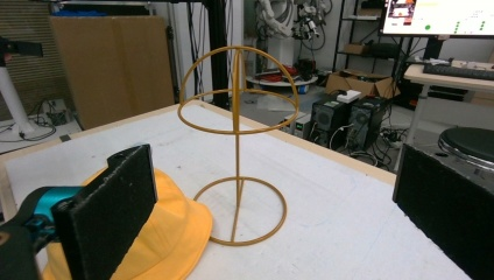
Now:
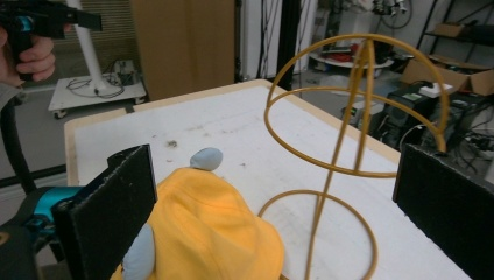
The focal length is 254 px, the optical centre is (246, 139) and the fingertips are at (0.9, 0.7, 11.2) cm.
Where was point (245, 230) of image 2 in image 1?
[176, 202]
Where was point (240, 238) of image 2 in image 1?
[171, 207]
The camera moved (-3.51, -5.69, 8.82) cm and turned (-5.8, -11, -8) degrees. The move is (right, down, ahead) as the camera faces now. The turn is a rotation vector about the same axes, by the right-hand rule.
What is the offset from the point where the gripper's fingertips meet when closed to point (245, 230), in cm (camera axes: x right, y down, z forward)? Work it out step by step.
In image 1: (176, 202)
Lens distortion: small
With the camera's turn undone = (176, 202) rotated by (5.8, 11, 8) degrees = (221, 167)
Parallax in y = 167 - 230 = -63 px
Pixels from centre = 167 - 139 = 28 px
Depth = (focal length * move down - pixels from centre * move ahead) / parallax = (254 * (-5.69) - 28 * 8.82) / (-63) = (-1445.26 - 246.96) / (-63) = -1692.22 / (-63) = 26.9 cm
Right of the camera = (x - centre x) * depth / focal length = (245 - 246) * 26.9 / 254 = -0.1 cm
Down from the camera = (y - centre y) * depth / focal length = (230 - 139) * 26.9 / 254 = 9.6 cm
From the fingertips = (right, down, depth) - fingertips = (-0.1, 9.6, 26.9) - (0.9, 0.7, 11.2) = (-1.0, 8.9, 15.7) cm
Between the fingers? no
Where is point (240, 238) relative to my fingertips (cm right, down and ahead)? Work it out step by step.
In image 1: (171, 207)
Lens distortion: small
With the camera's turn undone = (171, 207) rotated by (5.8, 11, 8) degrees = (216, 171)
Parallax in y = 171 - 238 = -67 px
Pixels from centre = 171 - 139 = 32 px
Depth = (focal length * move down - pixels from centre * move ahead) / parallax = (254 * (-5.69) - 32 * 8.82) / (-67) = (-1445.26 - 282.24) / (-67) = -1727.5 / (-67) = 25.8 cm
Right of the camera = (x - centre x) * depth / focal length = (240 - 246) * 25.8 / 254 = -0.6 cm
Down from the camera = (y - centre y) * depth / focal length = (238 - 139) * 25.8 / 254 = 10.1 cm
From the fingertips = (right, down, depth) - fingertips = (-0.6, 10.1, 25.8) - (0.9, 0.7, 11.2) = (-1.5, 9.4, 14.6) cm
Between the fingers? no
